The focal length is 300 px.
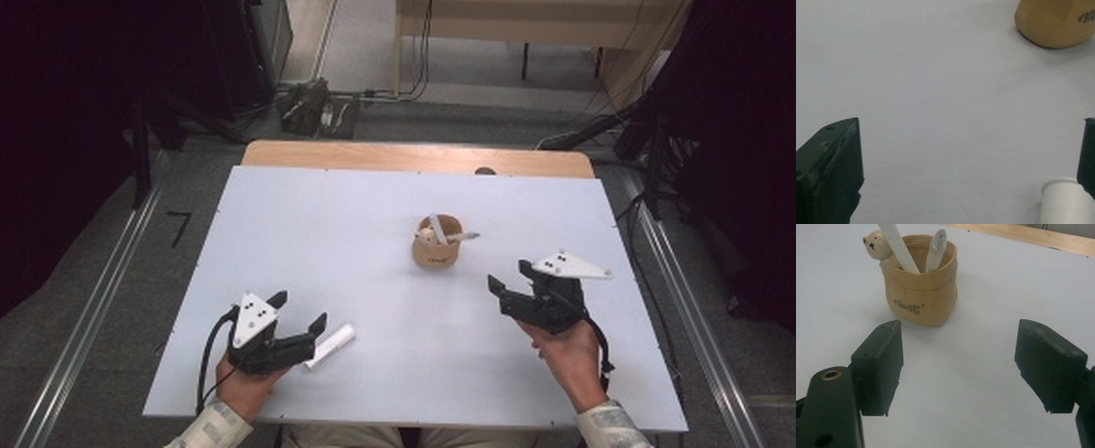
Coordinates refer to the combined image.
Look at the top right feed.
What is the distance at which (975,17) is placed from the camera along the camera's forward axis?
1.104 feet

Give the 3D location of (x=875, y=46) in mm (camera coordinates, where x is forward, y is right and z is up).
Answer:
(282, -65, 61)

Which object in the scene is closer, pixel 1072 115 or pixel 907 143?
pixel 907 143

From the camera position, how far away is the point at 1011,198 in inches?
6.75

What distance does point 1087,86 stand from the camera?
0.257 meters

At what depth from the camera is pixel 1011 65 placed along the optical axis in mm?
272

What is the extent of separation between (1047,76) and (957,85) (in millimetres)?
81

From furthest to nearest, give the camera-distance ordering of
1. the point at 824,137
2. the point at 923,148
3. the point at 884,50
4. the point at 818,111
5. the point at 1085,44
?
the point at 1085,44 > the point at 884,50 > the point at 818,111 > the point at 923,148 > the point at 824,137

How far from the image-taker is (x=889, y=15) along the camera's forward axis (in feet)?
1.076

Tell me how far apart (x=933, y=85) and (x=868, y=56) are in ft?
0.227

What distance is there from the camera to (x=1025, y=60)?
280mm

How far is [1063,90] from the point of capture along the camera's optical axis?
0.824 ft

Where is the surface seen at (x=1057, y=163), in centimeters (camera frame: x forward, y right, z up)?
(19.3, 7.2, -3.4)

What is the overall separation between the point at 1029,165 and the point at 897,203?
0.281ft

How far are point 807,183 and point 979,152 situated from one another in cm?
14.3

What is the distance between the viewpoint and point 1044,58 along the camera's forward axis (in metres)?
0.285

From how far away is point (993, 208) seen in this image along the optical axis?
16.6 centimetres

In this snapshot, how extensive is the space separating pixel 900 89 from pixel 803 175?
0.179m

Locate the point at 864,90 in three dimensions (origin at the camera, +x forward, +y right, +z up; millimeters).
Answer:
(234, -63, 17)

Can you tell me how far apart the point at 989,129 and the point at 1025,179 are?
0.149 feet

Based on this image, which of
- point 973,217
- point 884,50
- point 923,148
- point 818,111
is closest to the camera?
point 973,217

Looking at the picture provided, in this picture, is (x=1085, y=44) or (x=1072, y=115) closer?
(x=1072, y=115)

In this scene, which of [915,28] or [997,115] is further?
[915,28]
